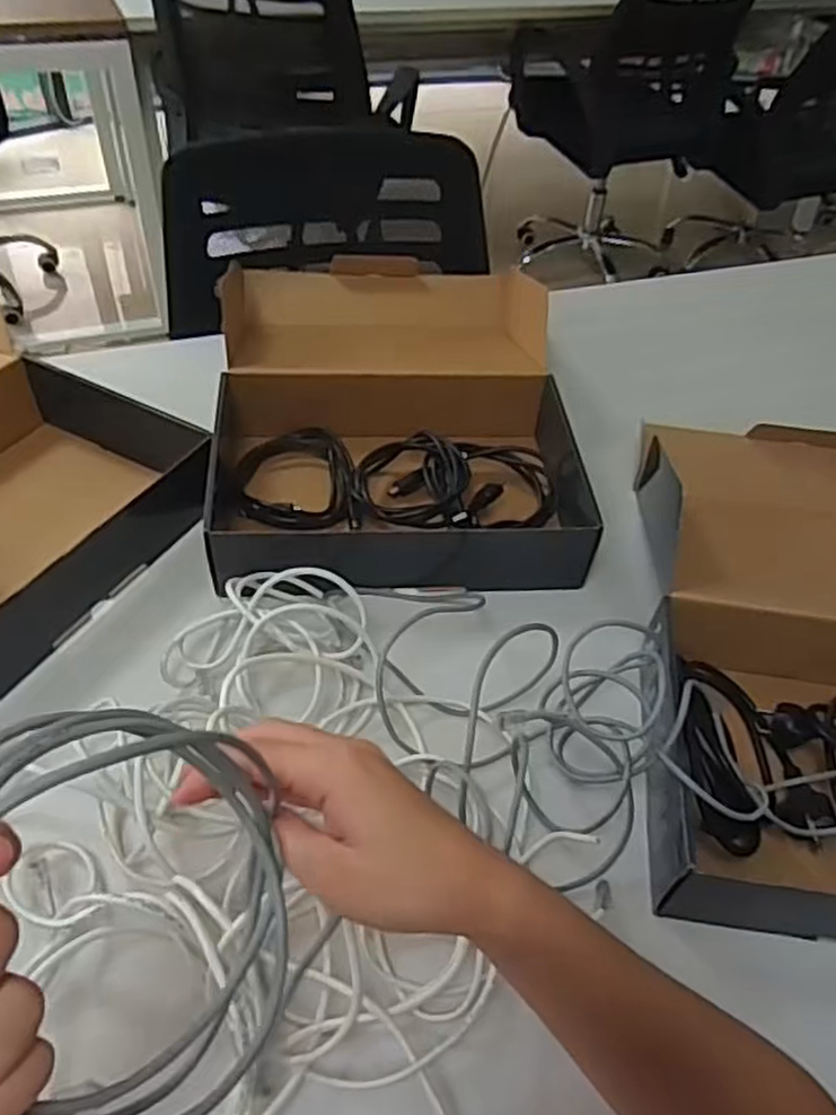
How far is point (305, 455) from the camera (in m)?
0.777
